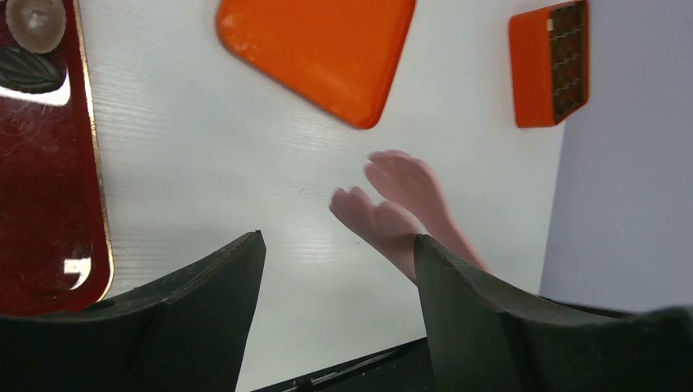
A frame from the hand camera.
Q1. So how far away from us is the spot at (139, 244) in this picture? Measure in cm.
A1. 25.7 cm.

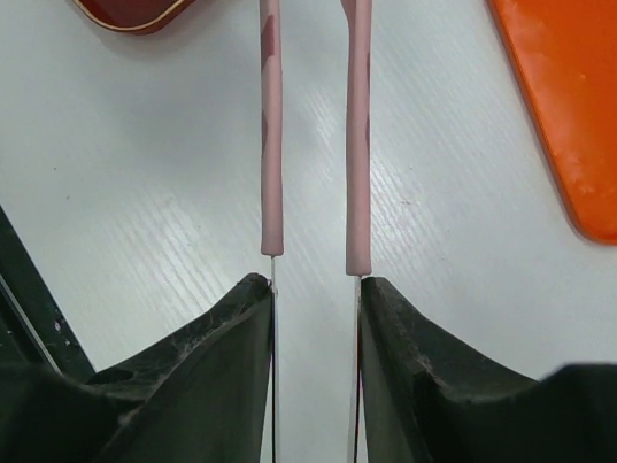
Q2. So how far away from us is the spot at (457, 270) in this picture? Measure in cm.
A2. 26.6 cm.

